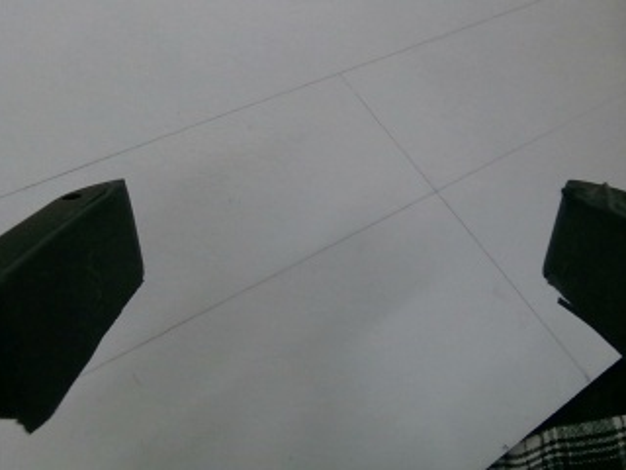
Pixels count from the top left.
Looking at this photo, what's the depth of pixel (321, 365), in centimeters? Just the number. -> 16.9
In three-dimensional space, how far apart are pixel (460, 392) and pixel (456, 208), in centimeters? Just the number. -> 8.8
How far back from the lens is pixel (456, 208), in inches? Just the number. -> 8.3
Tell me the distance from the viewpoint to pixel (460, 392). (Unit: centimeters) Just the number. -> 16.9
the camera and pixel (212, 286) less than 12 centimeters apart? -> no
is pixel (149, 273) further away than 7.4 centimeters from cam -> yes
